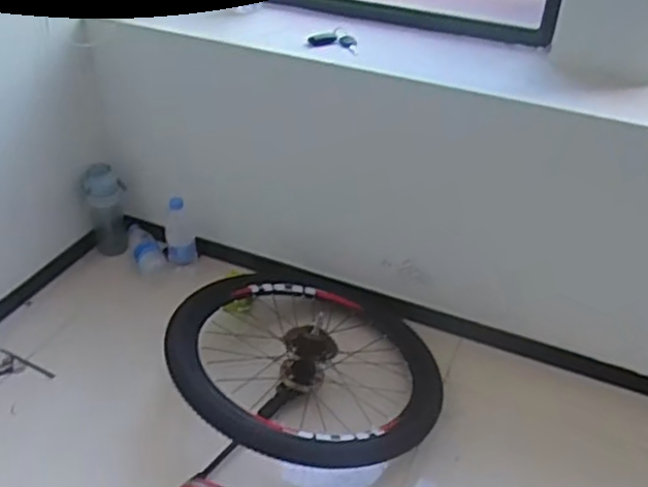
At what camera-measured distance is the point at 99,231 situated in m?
1.579

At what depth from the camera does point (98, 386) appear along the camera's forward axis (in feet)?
4.161

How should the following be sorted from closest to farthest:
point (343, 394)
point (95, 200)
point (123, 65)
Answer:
point (343, 394)
point (123, 65)
point (95, 200)

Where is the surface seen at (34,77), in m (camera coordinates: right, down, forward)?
(-0.554, -0.317, 1.282)

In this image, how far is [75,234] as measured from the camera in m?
1.485

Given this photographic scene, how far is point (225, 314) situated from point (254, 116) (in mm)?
419

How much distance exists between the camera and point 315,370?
123.2 centimetres

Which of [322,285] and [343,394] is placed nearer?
[343,394]

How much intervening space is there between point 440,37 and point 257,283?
2.006ft

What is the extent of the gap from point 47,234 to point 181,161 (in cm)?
32.2

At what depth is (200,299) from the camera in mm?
1290

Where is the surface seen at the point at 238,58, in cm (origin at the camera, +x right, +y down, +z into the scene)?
(-16.9, -36.8, 133.2)

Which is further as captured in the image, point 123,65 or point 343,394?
point 123,65

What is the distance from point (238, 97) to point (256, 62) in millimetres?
85

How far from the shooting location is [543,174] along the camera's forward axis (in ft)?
4.484

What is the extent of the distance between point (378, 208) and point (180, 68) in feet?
1.656

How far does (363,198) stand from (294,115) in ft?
0.760

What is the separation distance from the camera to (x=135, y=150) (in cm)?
145.7

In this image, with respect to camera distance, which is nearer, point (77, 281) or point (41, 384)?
point (41, 384)

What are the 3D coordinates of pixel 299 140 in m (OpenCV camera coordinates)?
(-0.051, -0.216, 1.409)

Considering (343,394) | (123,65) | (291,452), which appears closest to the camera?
(291,452)

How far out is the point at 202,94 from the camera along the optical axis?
4.529 feet

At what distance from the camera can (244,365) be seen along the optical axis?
1.230m
